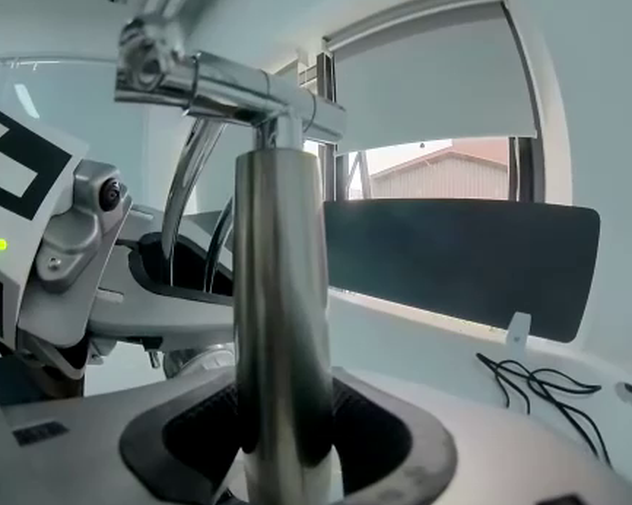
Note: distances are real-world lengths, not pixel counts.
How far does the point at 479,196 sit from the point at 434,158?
25.0 cm

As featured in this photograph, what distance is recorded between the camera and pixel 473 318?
14.99 inches

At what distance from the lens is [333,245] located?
1.943 feet

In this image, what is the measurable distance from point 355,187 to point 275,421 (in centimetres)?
111.3

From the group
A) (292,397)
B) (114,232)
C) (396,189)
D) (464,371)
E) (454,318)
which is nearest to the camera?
(292,397)

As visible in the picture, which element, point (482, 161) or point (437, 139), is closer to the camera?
point (437, 139)

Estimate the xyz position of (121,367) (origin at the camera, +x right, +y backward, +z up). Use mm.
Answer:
(-303, -245, -179)

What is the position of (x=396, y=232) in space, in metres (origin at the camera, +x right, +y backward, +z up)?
(0.176, -0.474, 0.044)

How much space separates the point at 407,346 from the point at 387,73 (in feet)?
2.892

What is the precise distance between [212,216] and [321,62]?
928 mm

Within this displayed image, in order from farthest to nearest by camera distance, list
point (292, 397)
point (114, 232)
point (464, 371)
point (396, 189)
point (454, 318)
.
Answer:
point (396, 189) → point (454, 318) → point (464, 371) → point (114, 232) → point (292, 397)

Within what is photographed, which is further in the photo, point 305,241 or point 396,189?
point 396,189

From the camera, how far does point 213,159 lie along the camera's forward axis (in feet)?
4.640

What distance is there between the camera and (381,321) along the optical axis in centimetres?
44.7

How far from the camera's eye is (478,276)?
373mm

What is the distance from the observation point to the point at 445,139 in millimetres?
613

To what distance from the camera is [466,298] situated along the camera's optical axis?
39.1 cm

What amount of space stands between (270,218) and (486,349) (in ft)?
1.447

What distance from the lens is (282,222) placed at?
0.069 meters

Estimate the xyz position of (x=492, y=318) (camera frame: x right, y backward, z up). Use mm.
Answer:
(343, -358, -123)

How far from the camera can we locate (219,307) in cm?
11.1

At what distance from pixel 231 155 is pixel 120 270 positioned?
54.24 inches

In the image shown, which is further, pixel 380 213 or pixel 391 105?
pixel 391 105
